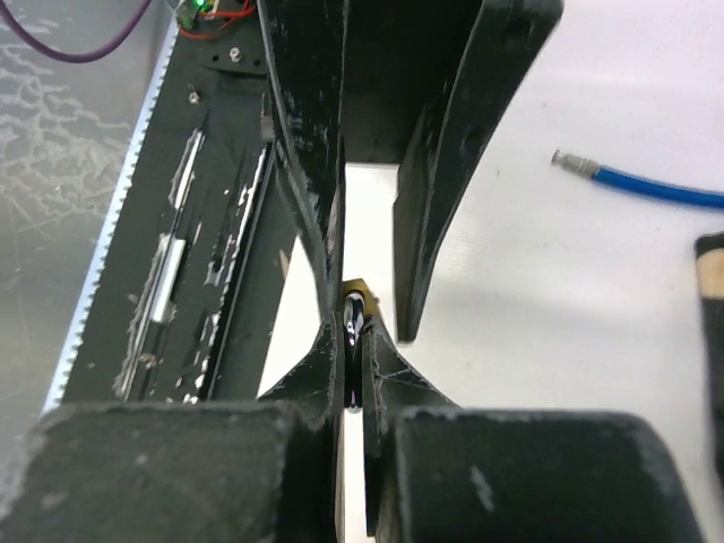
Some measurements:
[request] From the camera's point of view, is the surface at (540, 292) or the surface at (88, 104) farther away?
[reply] the surface at (88, 104)
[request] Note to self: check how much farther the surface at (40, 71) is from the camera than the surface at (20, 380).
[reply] Around 6.1 cm deeper.
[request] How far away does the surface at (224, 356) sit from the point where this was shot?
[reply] Estimated at 35.1 cm.
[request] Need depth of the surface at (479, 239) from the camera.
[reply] About 33.8 cm.
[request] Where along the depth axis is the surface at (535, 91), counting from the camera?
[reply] It's about 35.5 cm away.
